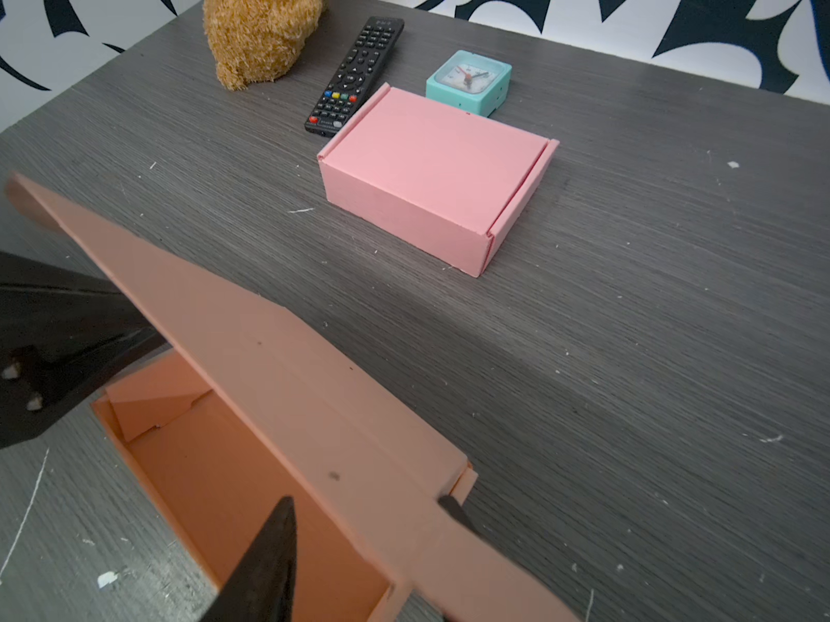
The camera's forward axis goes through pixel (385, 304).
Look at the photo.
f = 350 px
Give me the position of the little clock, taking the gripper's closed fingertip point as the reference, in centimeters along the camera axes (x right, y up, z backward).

[9.8, 25.3, -23.0]

